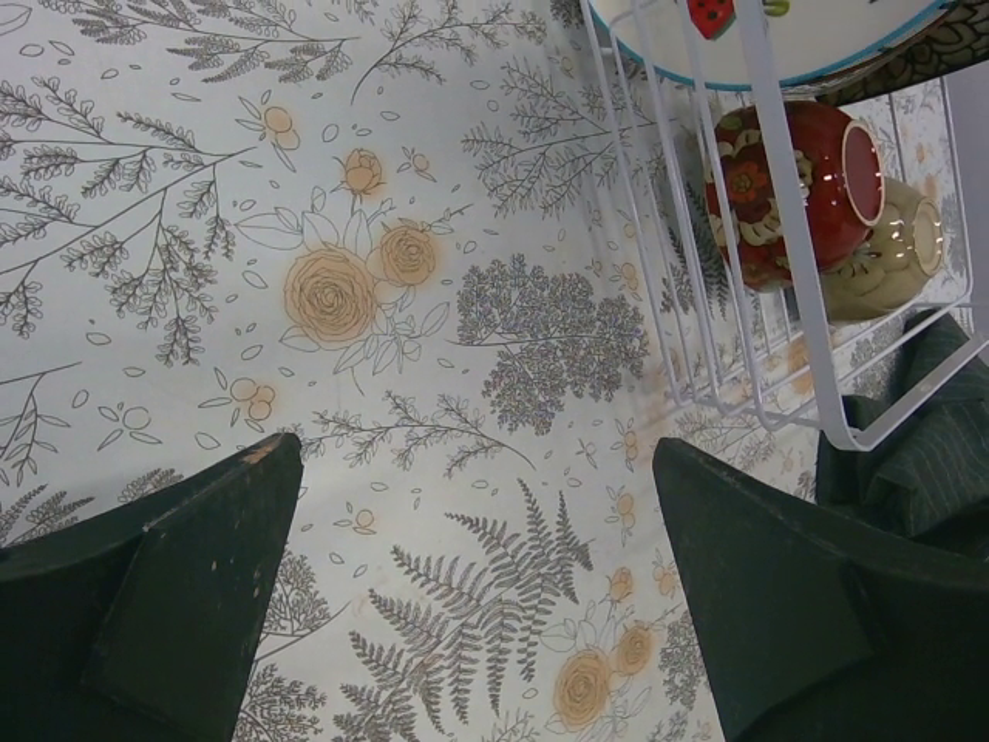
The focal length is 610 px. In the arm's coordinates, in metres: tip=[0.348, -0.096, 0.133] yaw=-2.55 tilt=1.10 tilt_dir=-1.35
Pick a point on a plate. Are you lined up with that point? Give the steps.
Plate: at (822, 37)
Where the gripper would land, going straight down: (315, 446)
Gap right in the picture ≈ 0.214 m
Gap up in the picture ≈ 0.202 m
Picture right, in the arm's axes = (cos(yaw), sin(yaw)) = (cos(-2.55), sin(-2.55)) = (-0.830, -0.558)
Picture up, in the arm's axes = (-sin(yaw), cos(yaw)) = (0.558, -0.830)
Move = gap right × picture right + gap up × picture up = 0.214 × (-0.830, -0.558) + 0.202 × (0.558, -0.830) = (-0.065, -0.287) m
Goal = tip + move = (0.348, -0.096) + (-0.065, -0.287) = (0.283, -0.383) m
Distance to move = √((-0.065)² + (-0.287)²) = 0.294 m
Lined up (within 0.02 m)? 0.294 ≥ 0.02, so no
